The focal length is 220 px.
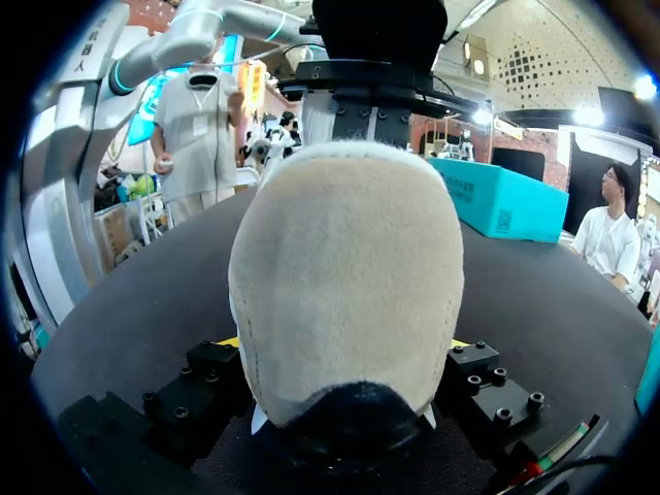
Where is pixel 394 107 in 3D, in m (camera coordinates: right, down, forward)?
(0.031, -0.090, 0.109)

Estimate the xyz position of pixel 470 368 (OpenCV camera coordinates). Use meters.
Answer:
(0.048, 0.043, 0.064)

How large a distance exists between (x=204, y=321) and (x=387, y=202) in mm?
174

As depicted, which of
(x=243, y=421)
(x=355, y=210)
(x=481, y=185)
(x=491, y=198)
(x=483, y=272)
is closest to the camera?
(x=355, y=210)

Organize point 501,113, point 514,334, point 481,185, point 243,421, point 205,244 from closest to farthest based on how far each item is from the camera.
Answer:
point 243,421, point 514,334, point 205,244, point 481,185, point 501,113

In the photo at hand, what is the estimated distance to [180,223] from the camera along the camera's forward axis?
0.380 meters

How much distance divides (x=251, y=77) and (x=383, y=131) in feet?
18.350

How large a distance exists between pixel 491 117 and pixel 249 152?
20.244ft

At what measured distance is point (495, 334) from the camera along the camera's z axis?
143mm

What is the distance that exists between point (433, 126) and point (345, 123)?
22.060ft

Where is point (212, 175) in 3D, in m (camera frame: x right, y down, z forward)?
(-0.581, -0.345, 0.790)

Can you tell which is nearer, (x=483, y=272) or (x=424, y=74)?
(x=424, y=74)

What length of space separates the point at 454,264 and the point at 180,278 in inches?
10.35

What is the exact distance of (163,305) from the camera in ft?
0.502

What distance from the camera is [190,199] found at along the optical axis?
2.463 ft

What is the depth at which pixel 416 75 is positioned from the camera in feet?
0.325

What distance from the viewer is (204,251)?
0.870 feet

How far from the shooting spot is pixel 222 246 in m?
0.280

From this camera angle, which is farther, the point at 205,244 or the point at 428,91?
the point at 205,244

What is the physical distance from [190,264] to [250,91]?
5385 mm

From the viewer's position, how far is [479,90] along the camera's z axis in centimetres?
387.0

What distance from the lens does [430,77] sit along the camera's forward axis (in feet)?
0.324

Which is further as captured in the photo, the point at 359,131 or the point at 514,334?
the point at 514,334
